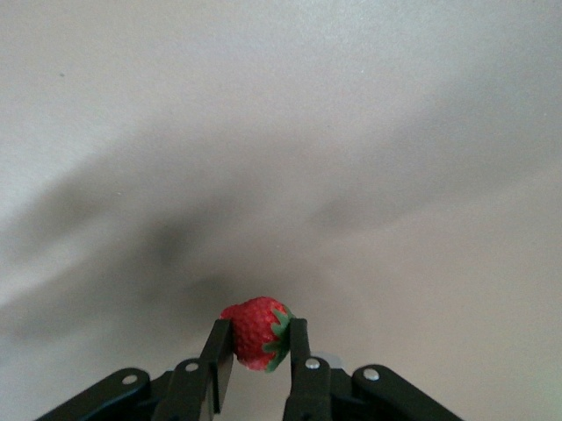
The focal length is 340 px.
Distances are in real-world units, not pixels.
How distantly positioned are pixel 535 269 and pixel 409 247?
109 mm

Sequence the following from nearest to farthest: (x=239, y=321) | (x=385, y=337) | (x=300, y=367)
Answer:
(x=300, y=367) < (x=239, y=321) < (x=385, y=337)

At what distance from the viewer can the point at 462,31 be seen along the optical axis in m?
0.210

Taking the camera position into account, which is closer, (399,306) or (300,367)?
(300,367)

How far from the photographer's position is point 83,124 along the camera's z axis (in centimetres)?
22.2

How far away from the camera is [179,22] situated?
20.4 centimetres

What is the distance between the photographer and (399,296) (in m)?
0.275

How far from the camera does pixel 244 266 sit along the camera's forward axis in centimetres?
26.2

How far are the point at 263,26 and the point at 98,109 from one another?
118 millimetres

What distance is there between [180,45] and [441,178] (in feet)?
0.645

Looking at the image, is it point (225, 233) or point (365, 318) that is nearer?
point (225, 233)

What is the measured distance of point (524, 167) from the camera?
0.242 meters

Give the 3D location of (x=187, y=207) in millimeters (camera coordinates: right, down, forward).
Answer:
(-69, -3, 244)

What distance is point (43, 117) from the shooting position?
0.722 ft

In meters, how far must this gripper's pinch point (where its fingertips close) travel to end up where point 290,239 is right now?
0.101

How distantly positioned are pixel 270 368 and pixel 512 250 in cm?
21.9

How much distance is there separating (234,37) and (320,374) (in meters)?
0.192

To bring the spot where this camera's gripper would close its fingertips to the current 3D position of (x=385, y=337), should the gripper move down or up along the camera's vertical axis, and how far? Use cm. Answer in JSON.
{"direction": "down", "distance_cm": 4.8}

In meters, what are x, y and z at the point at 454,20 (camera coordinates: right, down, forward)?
(0.106, -0.118, 0.208)

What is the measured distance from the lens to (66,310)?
0.271 m

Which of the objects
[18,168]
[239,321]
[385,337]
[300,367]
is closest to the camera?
[300,367]

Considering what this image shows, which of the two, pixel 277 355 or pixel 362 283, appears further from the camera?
pixel 362 283

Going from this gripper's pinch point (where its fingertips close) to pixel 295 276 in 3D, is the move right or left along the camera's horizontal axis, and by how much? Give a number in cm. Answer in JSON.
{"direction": "right", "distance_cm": 2.0}

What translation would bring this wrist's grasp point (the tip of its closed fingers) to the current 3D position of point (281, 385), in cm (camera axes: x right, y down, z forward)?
(0.9, 9.7, 14.1)

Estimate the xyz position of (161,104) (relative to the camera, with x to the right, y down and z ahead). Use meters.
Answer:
(-0.079, -0.070, 0.220)

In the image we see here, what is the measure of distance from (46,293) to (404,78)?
1.011 ft

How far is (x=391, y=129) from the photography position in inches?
9.03
